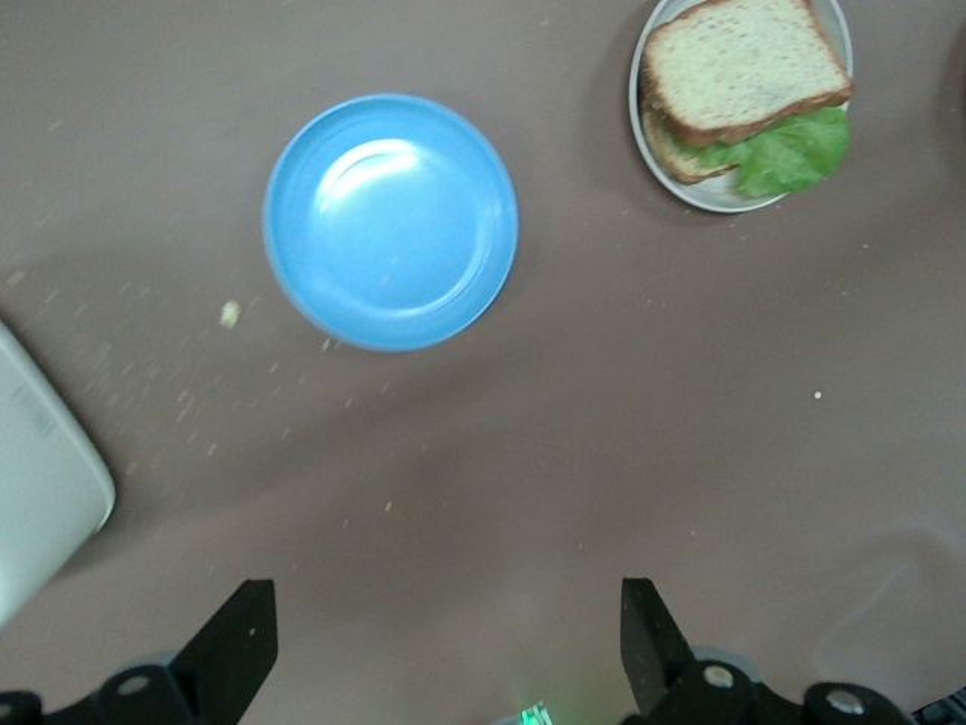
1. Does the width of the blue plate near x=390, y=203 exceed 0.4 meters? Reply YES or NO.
NO
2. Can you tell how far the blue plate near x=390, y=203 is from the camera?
47.8 centimeters
